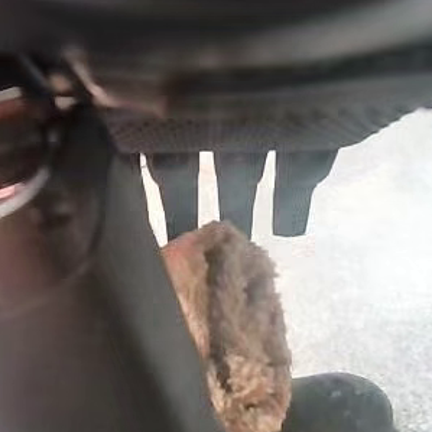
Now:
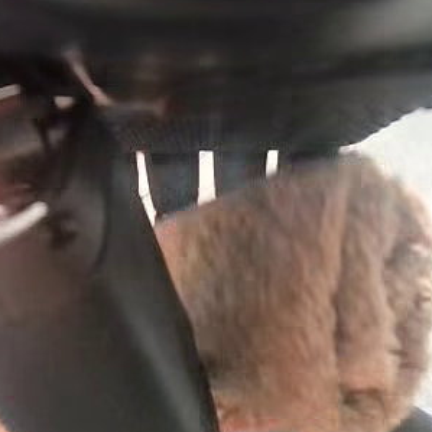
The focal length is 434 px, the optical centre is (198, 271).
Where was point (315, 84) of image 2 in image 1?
on the gripper
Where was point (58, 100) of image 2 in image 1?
on the gripper
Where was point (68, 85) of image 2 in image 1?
on the gripper
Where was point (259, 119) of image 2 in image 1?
on the gripper
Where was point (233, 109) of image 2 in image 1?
on the gripper
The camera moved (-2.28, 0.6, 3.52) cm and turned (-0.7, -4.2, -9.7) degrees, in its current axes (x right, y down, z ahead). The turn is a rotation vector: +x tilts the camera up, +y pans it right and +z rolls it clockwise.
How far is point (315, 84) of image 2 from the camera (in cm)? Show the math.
In image 1: it moves with the camera, so can't triangulate
Estimated depth ≈ 5.6 cm
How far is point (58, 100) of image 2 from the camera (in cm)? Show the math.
In image 1: it moves with the camera, so can't triangulate
Estimated depth ≈ 5.5 cm
